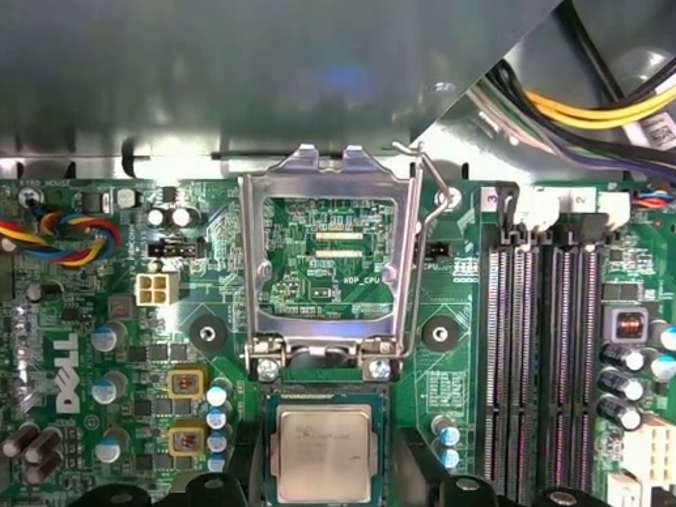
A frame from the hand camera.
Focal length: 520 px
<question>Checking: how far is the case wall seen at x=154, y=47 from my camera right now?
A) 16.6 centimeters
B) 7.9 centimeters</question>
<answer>B</answer>
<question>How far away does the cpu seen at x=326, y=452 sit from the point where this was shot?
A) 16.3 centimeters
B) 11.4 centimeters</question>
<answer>A</answer>
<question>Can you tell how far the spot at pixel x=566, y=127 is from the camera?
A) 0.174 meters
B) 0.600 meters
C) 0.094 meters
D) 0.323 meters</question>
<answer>A</answer>
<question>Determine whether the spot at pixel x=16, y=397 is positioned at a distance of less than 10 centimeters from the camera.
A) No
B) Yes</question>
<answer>A</answer>
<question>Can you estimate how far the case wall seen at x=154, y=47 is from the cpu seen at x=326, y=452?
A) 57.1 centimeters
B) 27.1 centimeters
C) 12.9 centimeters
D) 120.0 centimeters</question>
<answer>C</answer>
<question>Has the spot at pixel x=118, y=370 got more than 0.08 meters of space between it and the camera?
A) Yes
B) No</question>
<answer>A</answer>
